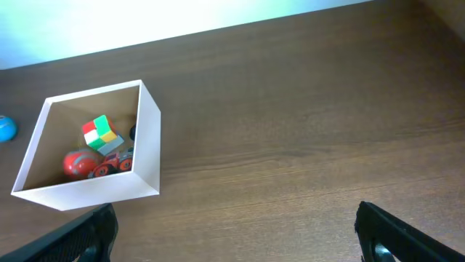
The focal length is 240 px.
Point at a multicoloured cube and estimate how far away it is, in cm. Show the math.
Position in the image: (102, 137)
Endpoints: (88, 144), (113, 127)
Apparent size = √((113 − 88)² + (144 − 127)²) = 30 px
Physical size ≈ 5.4 cm
Distance from the camera = focal length × physical size / apparent size = 240 × 5.4 / 30 = 43.2 cm
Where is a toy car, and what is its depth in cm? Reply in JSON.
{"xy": [117, 163], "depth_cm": 40.8}
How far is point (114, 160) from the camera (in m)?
0.410
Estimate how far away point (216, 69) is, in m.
0.570
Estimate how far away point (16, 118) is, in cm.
57.0
